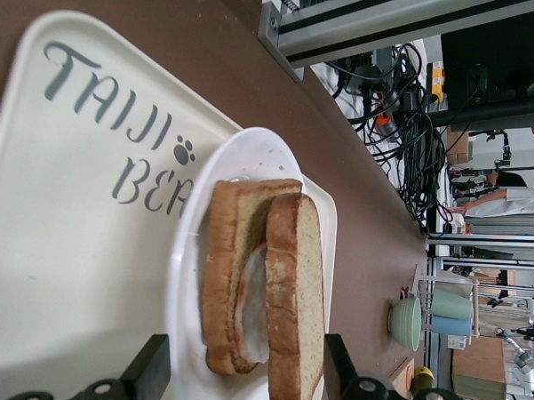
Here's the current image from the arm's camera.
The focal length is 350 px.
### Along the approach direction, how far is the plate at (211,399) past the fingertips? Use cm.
2.5 cm.

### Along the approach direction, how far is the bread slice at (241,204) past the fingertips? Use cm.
4.4 cm.

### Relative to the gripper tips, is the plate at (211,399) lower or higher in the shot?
Lower.

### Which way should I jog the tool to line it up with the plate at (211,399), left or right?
Left.

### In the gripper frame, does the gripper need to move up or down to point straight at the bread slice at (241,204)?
Up.

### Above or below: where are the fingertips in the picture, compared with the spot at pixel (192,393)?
Above.

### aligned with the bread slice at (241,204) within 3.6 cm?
No.

